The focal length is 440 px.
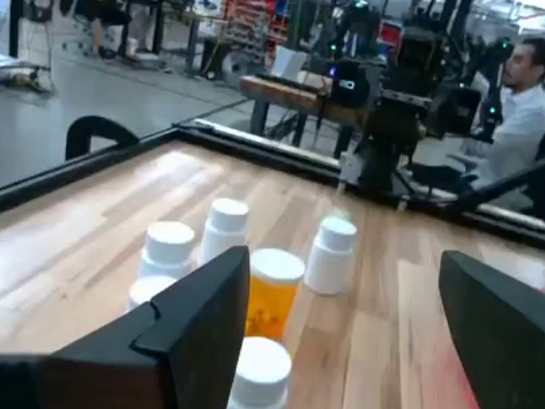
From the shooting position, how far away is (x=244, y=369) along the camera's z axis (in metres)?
0.232

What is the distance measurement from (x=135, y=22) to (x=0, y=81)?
1376mm

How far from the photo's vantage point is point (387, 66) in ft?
1.844

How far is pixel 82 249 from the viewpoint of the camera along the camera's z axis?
1.404 ft

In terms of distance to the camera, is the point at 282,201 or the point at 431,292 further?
the point at 282,201

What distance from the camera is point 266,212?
596mm

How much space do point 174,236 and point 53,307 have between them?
0.106 metres

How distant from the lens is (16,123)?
118.26 inches

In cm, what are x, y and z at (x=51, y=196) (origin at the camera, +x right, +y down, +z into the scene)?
(-24.5, -0.9, 51.0)

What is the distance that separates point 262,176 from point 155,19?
4167mm

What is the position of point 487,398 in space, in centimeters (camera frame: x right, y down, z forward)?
(4.2, 3.8, 8.2)

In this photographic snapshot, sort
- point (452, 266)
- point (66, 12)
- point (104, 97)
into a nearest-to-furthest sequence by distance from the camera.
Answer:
point (452, 266) → point (104, 97) → point (66, 12)

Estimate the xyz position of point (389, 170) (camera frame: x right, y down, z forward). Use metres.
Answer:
(0.197, -0.057, 0.720)

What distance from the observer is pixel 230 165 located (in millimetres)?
742

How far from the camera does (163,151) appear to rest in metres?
0.732

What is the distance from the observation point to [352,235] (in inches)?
16.63

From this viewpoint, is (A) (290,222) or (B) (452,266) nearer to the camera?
(B) (452,266)

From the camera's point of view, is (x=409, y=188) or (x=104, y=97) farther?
(x=104, y=97)

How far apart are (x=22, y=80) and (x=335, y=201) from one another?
3.693 metres

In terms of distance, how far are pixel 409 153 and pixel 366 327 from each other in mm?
371

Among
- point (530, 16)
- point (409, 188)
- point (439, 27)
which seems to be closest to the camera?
point (439, 27)

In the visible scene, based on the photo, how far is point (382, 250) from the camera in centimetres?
56.5

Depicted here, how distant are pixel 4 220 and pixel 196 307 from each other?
443 mm
